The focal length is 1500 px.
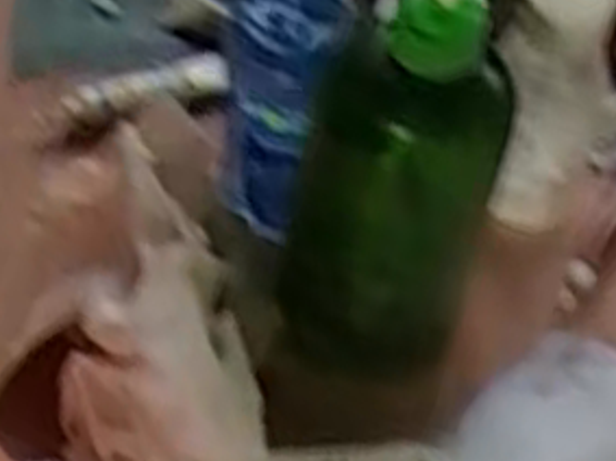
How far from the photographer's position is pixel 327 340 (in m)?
0.728

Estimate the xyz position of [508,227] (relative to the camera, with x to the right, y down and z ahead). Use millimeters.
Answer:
(106, -2, 800)

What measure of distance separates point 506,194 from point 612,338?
0.092 m

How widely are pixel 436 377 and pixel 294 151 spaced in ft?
0.418

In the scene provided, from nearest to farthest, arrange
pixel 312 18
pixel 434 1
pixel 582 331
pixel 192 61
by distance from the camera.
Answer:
pixel 434 1, pixel 312 18, pixel 582 331, pixel 192 61

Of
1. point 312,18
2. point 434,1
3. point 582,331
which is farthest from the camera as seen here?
point 582,331

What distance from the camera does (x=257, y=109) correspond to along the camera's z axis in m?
0.707

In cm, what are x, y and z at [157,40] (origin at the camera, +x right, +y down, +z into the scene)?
(-8.9, -11.3, 88.9)

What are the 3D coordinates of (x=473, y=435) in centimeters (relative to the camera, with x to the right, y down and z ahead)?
(7.8, 9.7, 71.2)

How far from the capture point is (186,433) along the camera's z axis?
652 mm

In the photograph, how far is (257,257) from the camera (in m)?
0.779

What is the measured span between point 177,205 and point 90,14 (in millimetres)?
241

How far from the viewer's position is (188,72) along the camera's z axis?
85.4cm

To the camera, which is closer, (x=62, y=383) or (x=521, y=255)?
(x=62, y=383)

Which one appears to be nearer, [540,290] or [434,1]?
[434,1]

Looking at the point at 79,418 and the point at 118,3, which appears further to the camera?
the point at 118,3

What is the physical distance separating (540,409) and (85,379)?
217mm

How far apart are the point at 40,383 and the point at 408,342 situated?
183 millimetres

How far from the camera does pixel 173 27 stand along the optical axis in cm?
90.1

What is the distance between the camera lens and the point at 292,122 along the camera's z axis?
704 millimetres

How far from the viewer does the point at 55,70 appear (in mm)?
866

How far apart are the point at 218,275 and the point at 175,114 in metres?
0.097

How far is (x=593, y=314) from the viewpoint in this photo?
77.0cm
